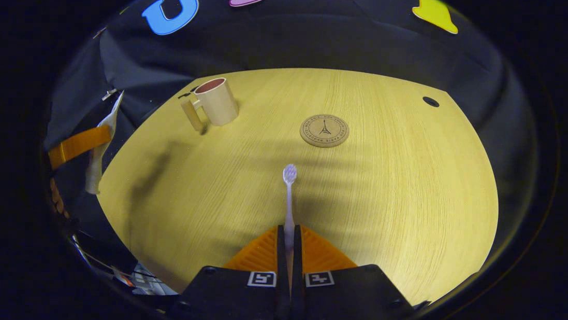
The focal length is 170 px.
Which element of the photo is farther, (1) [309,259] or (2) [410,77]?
(2) [410,77]

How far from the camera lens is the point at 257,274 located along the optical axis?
0.069 metres

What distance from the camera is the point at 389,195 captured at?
201 millimetres

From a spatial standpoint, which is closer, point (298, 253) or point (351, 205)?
point (298, 253)

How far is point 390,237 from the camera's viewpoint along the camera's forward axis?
16.3cm

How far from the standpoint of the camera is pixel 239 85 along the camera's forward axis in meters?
0.480

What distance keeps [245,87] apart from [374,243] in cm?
52.6

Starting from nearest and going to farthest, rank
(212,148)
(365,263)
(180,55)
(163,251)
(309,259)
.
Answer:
(309,259)
(365,263)
(163,251)
(212,148)
(180,55)

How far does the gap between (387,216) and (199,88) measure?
0.429 meters

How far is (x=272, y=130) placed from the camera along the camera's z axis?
0.317m

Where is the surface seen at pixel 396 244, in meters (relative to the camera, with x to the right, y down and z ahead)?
(0.146, 0.124, 0.154)

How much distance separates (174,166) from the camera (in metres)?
0.301

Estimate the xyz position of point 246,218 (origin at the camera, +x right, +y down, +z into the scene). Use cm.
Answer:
(-5.1, 9.2, 21.5)

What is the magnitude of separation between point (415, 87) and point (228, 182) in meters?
0.609

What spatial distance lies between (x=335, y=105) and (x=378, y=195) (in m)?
0.237

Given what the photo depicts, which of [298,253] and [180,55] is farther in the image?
[180,55]

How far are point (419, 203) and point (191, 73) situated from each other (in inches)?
36.90

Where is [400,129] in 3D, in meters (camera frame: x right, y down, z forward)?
(0.234, -0.068, 0.273)

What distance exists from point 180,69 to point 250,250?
34.30 inches

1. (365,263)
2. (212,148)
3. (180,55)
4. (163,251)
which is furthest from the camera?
(180,55)

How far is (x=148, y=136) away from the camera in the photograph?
1.355 ft

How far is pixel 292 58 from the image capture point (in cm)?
46.6

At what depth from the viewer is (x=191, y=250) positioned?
188 mm
